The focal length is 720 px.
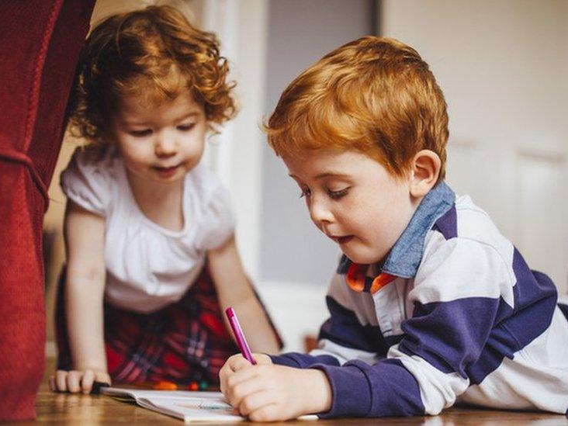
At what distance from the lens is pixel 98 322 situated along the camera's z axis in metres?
1.19

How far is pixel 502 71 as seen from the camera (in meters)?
2.23

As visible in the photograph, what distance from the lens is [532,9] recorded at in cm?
232

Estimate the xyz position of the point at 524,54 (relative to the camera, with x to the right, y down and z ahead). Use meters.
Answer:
(0.76, -0.50, 2.27)

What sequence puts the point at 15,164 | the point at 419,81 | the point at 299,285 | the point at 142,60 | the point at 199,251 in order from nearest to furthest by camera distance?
the point at 15,164
the point at 419,81
the point at 142,60
the point at 199,251
the point at 299,285

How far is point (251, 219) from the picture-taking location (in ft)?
6.66

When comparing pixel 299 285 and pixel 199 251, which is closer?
pixel 199 251

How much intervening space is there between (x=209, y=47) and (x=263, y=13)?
931 millimetres

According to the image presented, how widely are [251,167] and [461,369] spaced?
1346mm

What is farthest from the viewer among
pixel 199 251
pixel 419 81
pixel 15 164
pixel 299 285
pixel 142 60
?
pixel 299 285

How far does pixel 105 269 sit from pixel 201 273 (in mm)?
217

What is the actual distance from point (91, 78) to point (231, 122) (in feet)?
2.98

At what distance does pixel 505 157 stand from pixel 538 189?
16cm

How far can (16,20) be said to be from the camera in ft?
2.13

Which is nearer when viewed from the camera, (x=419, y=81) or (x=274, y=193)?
(x=419, y=81)

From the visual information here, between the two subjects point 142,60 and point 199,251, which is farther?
point 199,251

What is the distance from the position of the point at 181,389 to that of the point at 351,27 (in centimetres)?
143

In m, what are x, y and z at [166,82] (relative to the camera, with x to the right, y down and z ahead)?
(-0.18, -0.20, 1.11)

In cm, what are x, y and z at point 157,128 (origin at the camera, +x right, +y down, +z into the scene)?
(-20, -13, 114)

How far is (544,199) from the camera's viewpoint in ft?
7.21

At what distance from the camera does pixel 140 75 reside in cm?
111

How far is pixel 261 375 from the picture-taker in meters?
0.68

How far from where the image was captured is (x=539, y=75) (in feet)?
7.52
